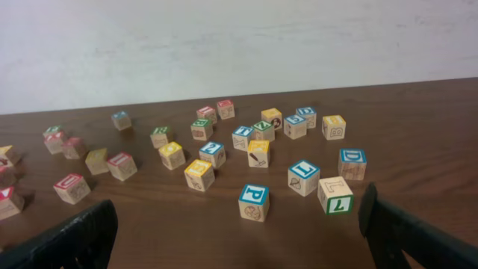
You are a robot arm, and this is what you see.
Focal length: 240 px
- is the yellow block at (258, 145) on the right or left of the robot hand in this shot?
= right
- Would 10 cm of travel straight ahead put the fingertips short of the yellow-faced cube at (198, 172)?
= yes
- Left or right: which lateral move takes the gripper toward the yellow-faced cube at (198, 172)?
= left
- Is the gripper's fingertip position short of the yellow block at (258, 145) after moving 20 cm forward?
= yes
